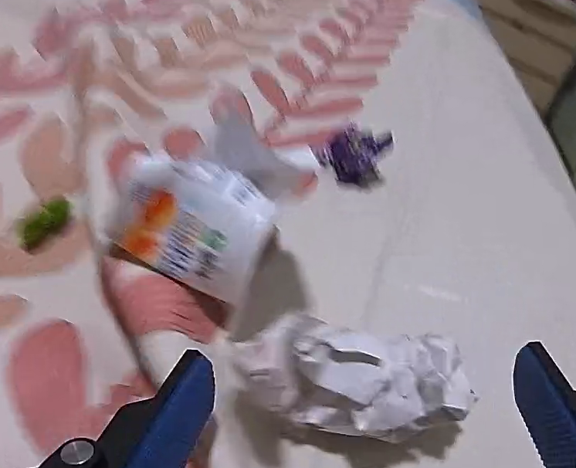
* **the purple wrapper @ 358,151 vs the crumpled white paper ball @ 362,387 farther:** purple wrapper
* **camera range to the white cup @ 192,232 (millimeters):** 169
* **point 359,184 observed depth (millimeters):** 304
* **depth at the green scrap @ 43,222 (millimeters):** 227
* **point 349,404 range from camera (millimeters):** 140
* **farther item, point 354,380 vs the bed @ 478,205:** bed @ 478,205
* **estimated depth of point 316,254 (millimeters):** 246
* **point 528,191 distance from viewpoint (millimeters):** 333
